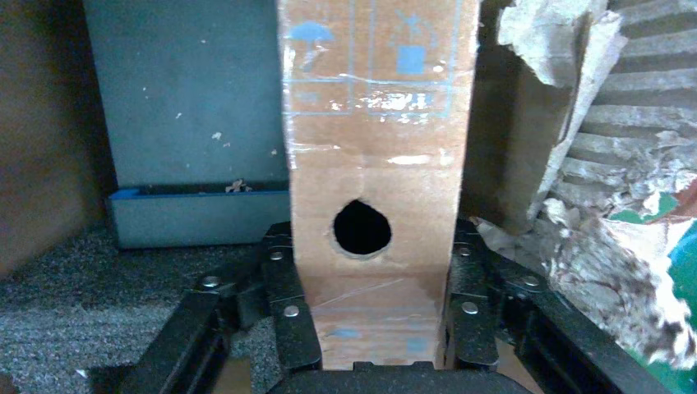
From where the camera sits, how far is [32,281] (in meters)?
0.198

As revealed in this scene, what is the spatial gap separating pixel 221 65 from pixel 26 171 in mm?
131

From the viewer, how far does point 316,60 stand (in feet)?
0.291

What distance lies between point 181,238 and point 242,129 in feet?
0.279

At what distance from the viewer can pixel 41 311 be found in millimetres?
175

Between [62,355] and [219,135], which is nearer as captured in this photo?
[62,355]

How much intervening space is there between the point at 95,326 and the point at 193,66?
160 millimetres

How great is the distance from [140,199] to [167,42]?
0.101 m

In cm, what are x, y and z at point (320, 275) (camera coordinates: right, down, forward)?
(-0.9, 2.3, 11.1)

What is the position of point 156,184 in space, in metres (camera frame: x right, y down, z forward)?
(-0.134, -0.012, 0.246)

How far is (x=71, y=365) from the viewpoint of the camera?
0.605 feet

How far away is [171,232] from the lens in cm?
23.9

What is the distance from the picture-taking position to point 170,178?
0.808 feet

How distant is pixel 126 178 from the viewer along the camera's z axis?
0.796 feet

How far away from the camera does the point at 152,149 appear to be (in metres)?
0.240

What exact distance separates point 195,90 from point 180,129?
28 millimetres

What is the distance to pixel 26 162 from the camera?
0.211 meters

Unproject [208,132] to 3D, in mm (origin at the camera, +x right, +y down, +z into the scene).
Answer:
(-96, -46, 242)

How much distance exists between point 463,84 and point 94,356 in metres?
0.217
